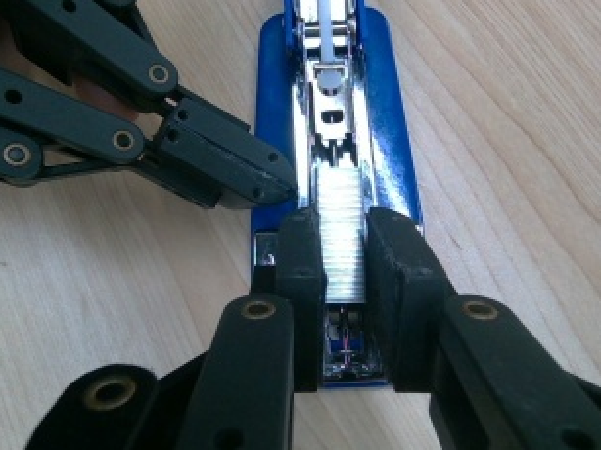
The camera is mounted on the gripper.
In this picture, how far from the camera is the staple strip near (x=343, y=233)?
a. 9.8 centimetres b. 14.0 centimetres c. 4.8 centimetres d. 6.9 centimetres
a.
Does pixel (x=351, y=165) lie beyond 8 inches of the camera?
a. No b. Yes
a.
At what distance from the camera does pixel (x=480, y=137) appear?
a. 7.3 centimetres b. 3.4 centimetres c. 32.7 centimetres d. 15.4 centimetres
d.
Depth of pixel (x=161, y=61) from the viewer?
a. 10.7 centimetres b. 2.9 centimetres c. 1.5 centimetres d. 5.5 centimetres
a.
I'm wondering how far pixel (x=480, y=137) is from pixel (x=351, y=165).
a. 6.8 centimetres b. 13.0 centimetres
a.
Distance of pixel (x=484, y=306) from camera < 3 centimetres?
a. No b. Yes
a.
